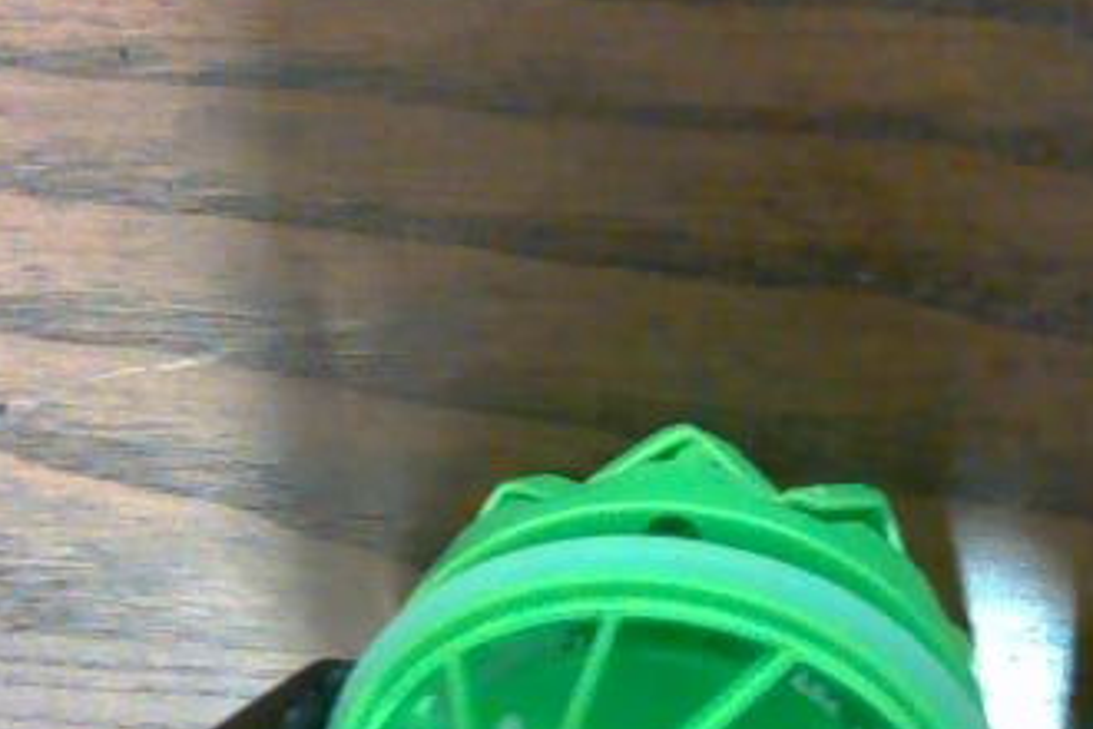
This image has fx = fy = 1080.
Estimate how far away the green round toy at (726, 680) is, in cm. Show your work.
Actual size ≈ 4.2 cm
Opposite edges: (349, 680), (972, 680)
Size in pixels = 972 - 349 = 623 px
Distance from the camera = focal length * actual size / size in pixels = 1080 * 4.2 / 623 = 7.3 cm
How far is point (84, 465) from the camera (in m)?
0.100
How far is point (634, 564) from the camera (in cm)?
6.9
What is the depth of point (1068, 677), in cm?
9.6
